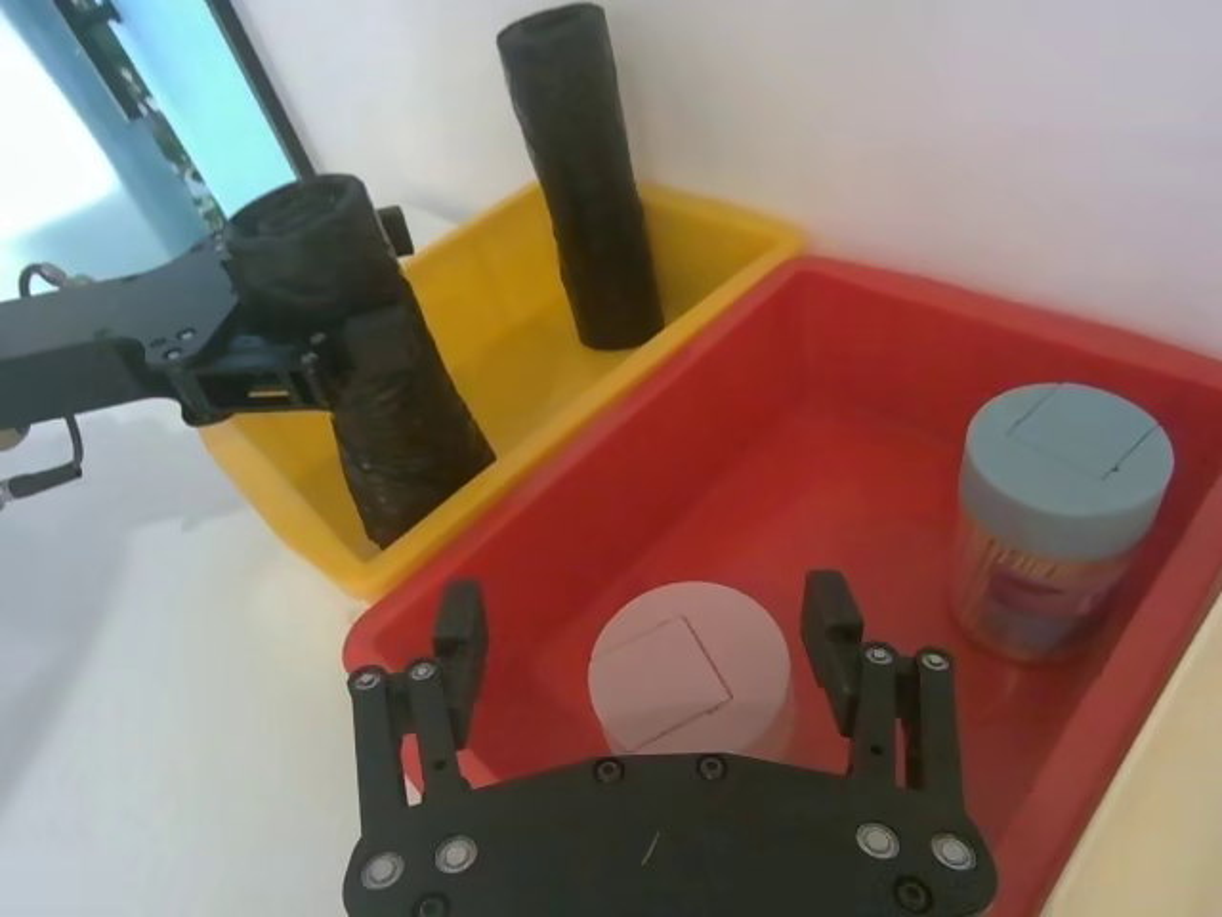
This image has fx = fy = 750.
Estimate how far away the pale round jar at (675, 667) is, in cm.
18.2
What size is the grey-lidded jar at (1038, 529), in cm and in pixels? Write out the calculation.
Real size ≈ 8.7 cm
Endpoints: (991, 644), (1096, 388)
Apparent size = √((1096 − 991)² + (644 − 388)²) = 277 px
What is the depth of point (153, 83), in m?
1.181
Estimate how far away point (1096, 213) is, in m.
0.245
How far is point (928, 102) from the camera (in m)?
0.262
